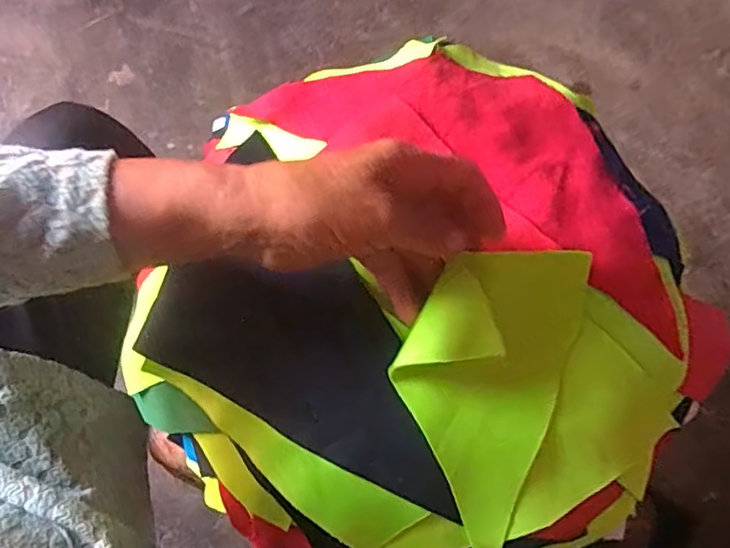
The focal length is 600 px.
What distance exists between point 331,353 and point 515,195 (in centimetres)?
14.7

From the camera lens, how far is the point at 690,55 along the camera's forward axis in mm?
1002

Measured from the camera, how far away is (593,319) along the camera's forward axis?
350mm

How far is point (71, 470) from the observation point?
1.301 ft

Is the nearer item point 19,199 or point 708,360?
point 19,199

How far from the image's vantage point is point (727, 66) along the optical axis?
3.274 feet

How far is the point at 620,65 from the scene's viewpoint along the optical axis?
100.2 centimetres

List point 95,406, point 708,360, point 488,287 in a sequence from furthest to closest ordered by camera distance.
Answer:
point 95,406 → point 708,360 → point 488,287

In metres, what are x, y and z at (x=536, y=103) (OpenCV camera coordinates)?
(0.115, -0.116, 0.427)

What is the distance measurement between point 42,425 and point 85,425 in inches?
1.42

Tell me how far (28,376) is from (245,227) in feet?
0.772

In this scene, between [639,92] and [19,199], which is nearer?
[19,199]

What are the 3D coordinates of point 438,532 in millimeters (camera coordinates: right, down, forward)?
(39, 141, 329)

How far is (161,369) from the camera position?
0.365 metres

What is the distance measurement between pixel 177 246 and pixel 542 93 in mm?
285

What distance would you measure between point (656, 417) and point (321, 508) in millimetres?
197

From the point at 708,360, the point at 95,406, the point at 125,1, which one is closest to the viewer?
the point at 708,360

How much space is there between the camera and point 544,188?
0.385 meters

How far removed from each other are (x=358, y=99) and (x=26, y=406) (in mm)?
306

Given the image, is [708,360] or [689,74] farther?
[689,74]

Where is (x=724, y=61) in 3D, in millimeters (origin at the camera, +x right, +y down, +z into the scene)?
(549, -327, 1000)

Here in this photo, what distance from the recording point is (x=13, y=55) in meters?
0.941

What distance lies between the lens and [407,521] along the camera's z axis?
12.81 inches
